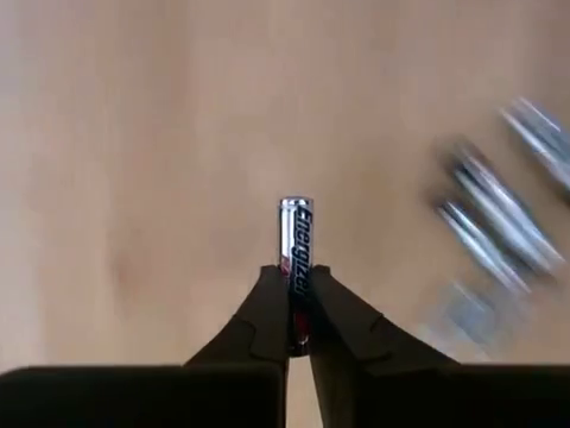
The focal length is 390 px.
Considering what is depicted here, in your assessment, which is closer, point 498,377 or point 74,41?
point 498,377

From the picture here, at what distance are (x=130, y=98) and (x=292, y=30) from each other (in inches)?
3.19

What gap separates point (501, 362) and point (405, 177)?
0.274 feet

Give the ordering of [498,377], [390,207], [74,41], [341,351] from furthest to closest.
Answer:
[74,41]
[390,207]
[341,351]
[498,377]

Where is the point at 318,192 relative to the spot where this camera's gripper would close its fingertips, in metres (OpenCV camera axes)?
(0.009, -0.030, 0.055)

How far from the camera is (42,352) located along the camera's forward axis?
0.203 metres

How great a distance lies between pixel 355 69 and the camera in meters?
0.158

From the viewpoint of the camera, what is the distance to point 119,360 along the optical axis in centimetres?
19.3

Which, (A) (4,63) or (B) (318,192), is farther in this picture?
(A) (4,63)

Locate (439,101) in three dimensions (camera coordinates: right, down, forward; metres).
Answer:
(0.060, -0.044, 0.152)

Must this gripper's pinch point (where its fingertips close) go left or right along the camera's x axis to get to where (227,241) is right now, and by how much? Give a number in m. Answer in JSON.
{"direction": "left", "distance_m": 0.032}

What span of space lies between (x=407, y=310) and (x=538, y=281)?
5.0 cm

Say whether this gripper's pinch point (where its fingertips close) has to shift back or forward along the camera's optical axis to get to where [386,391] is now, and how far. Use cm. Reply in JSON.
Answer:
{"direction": "back", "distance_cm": 5.8}

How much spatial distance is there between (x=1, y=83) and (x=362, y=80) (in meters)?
0.182

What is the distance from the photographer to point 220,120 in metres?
0.171

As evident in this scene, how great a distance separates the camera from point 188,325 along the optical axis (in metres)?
0.183

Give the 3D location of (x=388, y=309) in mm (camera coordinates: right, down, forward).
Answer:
(44, 40, 163)

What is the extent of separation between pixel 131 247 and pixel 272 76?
105 millimetres

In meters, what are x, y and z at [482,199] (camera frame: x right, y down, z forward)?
(0.076, -0.006, 0.151)

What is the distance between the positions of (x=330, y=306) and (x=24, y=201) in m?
0.188

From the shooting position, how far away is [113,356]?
0.635 ft

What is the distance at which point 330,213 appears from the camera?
164 mm

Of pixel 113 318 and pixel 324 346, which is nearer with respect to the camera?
pixel 324 346

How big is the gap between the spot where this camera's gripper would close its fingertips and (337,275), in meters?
0.059

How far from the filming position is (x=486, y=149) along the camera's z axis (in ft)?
0.493

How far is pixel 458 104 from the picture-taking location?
15.1 centimetres

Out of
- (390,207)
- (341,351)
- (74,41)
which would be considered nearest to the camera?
(341,351)
